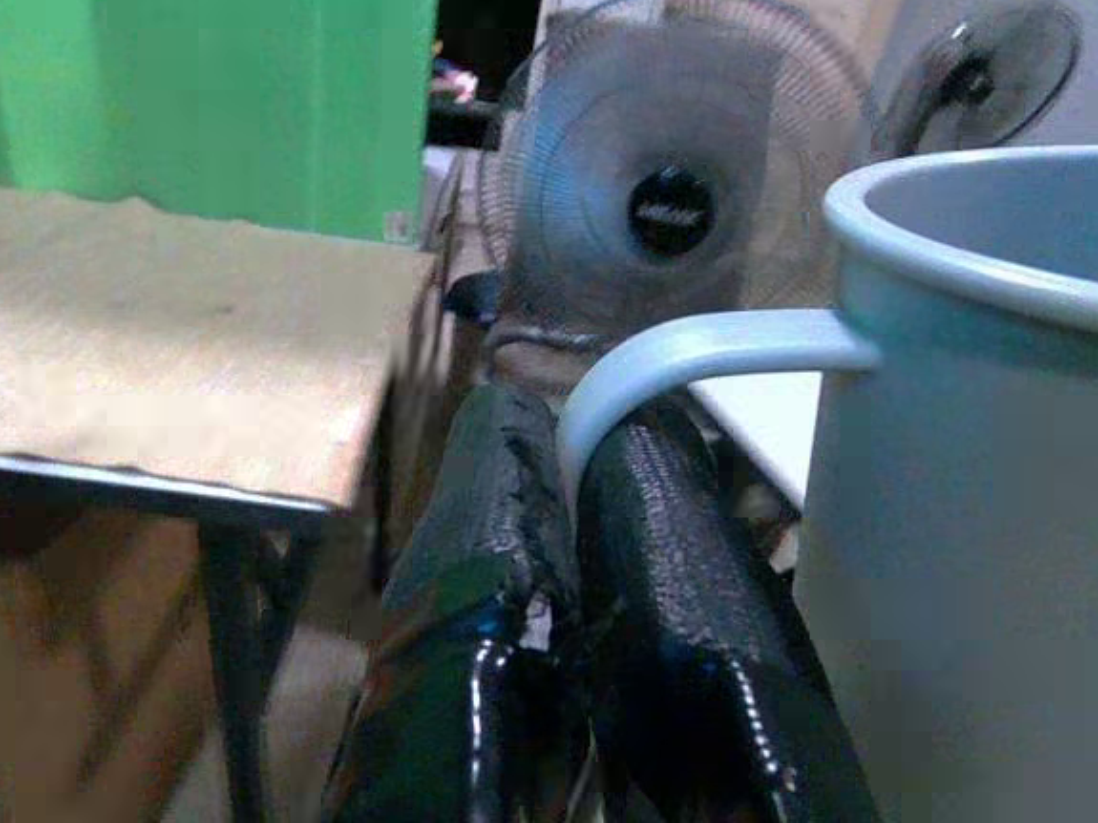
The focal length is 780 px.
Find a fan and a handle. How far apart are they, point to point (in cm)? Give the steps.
Fan: pixel (676, 134), depth ~ 77.6 cm
Handle: pixel (676, 354), depth ~ 8.0 cm
Gap across the image ~ 27.3 cm
Depth gap = 77.6 - 8.0 = 69.6 cm
Straight-line distance = sqrt(gap across the image**2 + depth gap**2) = sqrt(27.3**2 + 69.6**2) = 74.8 cm
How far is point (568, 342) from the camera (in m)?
1.02
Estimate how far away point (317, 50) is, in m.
0.55
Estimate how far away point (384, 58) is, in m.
0.55
